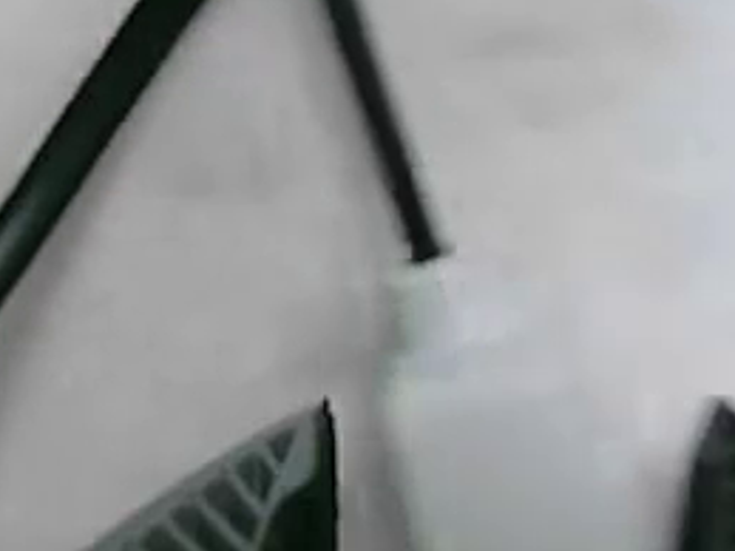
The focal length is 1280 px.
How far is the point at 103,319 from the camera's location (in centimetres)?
13.5

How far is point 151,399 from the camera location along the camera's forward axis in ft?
0.45

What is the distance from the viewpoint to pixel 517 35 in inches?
4.85

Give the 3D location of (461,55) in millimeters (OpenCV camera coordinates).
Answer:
(9, -22, 124)

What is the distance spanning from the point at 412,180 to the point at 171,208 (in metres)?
0.03

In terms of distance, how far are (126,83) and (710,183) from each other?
2.30 inches

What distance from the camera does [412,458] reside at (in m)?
0.14

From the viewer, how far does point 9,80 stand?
127 mm

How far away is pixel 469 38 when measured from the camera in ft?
0.41

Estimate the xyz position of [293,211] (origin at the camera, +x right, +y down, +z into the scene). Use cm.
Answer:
(-0.7, -0.7, 13.0)

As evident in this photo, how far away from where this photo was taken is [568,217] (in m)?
0.13

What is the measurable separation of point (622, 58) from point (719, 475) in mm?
41

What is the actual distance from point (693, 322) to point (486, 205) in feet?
0.08

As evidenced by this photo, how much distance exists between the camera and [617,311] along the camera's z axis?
0.434 ft

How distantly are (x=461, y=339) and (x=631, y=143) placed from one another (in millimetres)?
27

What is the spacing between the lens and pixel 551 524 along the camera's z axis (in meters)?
0.14

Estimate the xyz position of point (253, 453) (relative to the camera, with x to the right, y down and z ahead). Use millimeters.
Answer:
(-10, 16, 118)
